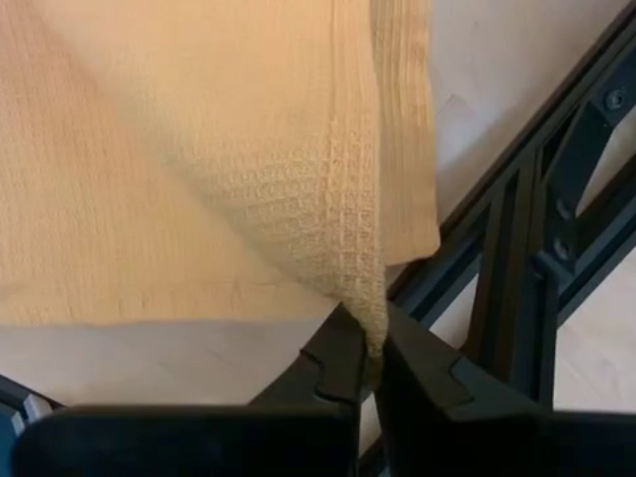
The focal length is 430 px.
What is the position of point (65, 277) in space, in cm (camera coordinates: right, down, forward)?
(-11.4, 1.8, 19.7)

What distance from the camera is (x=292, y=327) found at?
0.222 meters

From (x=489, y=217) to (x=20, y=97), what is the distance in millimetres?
206

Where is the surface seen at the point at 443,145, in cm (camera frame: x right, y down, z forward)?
(6.1, -4.5, 20.6)

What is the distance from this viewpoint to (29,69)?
0.176 meters

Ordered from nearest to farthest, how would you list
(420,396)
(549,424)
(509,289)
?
1. (549,424)
2. (420,396)
3. (509,289)

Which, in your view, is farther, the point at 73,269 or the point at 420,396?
the point at 73,269

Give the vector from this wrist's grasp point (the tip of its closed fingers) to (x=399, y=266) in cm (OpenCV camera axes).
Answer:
(2.9, -0.4, 11.4)

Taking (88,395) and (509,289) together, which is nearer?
(509,289)

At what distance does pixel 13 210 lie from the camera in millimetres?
188

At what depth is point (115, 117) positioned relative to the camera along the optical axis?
0.183m

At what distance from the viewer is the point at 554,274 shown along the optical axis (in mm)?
157

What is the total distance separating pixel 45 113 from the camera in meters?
0.181

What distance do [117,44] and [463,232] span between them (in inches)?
6.83

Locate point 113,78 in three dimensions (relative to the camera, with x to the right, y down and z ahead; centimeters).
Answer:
(-8.2, -6.4, 17.4)

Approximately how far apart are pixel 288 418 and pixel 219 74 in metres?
0.159

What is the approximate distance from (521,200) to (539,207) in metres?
0.012

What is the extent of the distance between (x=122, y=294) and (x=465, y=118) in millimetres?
181

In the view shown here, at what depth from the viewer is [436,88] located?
0.644 ft

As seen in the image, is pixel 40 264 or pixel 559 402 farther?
pixel 559 402

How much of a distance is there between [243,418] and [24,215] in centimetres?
19.8

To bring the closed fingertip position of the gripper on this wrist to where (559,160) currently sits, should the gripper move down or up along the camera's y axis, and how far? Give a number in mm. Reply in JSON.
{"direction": "up", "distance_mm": 51}

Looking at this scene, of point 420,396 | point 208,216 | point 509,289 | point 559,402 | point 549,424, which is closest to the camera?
point 549,424

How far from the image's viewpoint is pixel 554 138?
18.5 centimetres

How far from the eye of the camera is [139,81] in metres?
0.173

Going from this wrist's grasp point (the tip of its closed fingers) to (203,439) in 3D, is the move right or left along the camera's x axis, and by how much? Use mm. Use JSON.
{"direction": "left", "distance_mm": 23}

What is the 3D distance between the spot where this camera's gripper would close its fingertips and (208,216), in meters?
0.108
